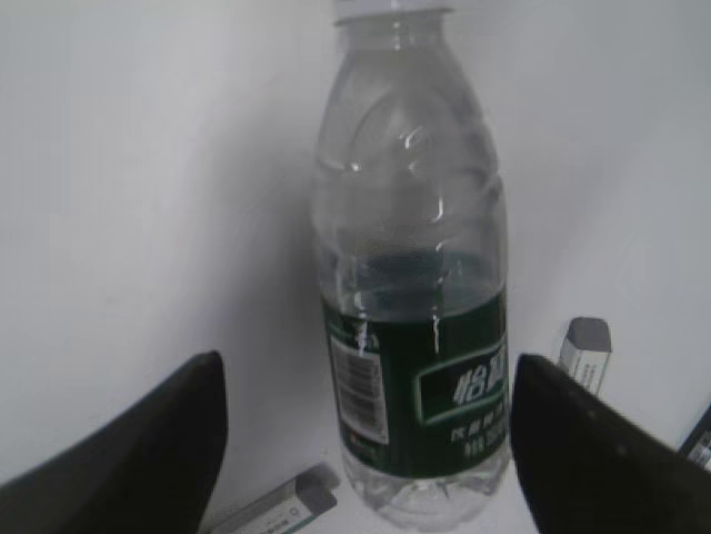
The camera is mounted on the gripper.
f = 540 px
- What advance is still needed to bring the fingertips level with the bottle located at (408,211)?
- The bottle located at (408,211) is 43 mm ahead.
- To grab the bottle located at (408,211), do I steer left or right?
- I'd say right.
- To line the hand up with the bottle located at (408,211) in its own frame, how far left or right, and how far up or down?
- It's 11 mm to the right and 32 mm up.
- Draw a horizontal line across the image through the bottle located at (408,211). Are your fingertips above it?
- No.
